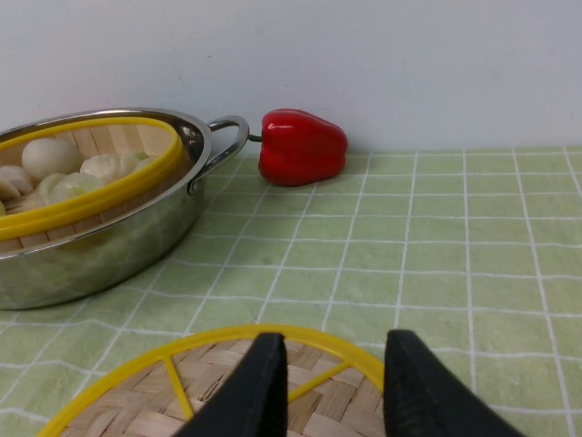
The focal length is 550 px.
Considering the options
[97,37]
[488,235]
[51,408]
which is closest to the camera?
[51,408]

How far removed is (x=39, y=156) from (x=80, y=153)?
4.1 centimetres

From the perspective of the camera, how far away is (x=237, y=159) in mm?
619

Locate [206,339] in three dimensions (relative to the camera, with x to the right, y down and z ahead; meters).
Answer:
(-0.053, 0.076, 0.345)

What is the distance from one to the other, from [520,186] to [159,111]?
34.7 centimetres

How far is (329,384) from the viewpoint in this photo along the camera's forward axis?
29.6 cm

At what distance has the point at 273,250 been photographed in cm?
44.8

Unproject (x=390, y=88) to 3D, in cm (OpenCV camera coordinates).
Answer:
(9.6, -12.6, 53.6)

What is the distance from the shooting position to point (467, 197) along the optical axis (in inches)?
18.49

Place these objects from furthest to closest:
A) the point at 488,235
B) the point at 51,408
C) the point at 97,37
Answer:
the point at 97,37
the point at 488,235
the point at 51,408

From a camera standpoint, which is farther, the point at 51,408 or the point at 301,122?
the point at 301,122

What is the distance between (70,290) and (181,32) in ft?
0.924

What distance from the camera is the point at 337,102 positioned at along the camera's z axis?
557mm

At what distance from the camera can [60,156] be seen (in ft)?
1.757

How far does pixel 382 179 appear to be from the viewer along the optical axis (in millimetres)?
524

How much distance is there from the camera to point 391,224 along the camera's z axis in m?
0.454

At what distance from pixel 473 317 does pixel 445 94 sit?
0.258 metres

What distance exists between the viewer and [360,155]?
0.577 meters

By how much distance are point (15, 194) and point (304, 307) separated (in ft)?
0.968

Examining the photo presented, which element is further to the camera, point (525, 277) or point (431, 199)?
point (431, 199)

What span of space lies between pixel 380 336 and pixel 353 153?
0.916 feet

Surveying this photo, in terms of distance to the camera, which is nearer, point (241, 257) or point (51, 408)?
point (51, 408)

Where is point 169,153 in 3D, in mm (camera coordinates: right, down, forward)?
(-97, -52, 446)
